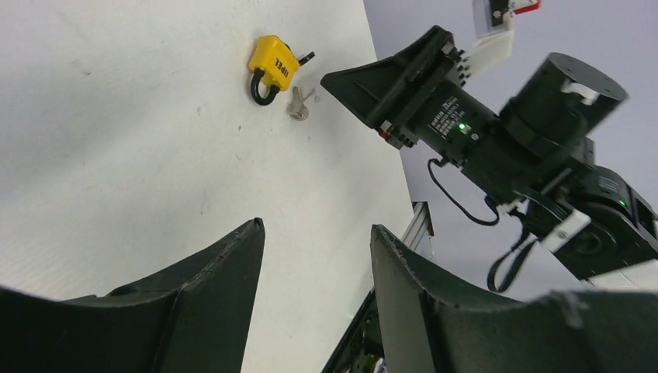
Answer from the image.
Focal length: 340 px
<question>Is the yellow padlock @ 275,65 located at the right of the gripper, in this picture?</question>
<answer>Nope</answer>
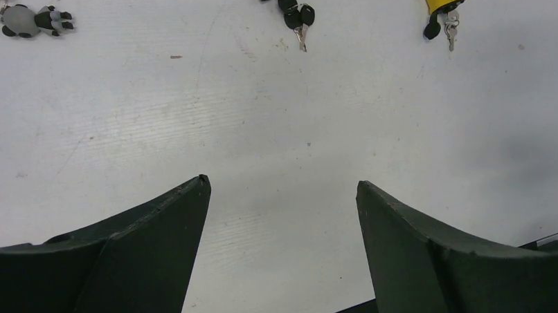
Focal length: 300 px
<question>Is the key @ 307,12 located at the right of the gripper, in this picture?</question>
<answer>Yep</answer>
